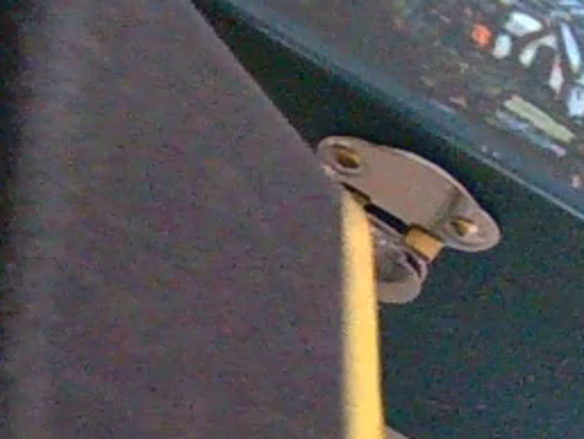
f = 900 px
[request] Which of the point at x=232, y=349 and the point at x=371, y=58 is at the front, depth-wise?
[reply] the point at x=232, y=349
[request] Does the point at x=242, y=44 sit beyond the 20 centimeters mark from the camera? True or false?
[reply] false
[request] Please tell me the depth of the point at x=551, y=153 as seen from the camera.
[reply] 10.0 centimeters
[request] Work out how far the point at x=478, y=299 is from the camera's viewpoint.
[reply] 11.7 centimeters
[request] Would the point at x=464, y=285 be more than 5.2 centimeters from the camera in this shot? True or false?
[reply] true
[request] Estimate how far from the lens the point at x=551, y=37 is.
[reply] 10.7 centimeters
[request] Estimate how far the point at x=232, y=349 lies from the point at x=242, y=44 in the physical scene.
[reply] 4.8 centimeters
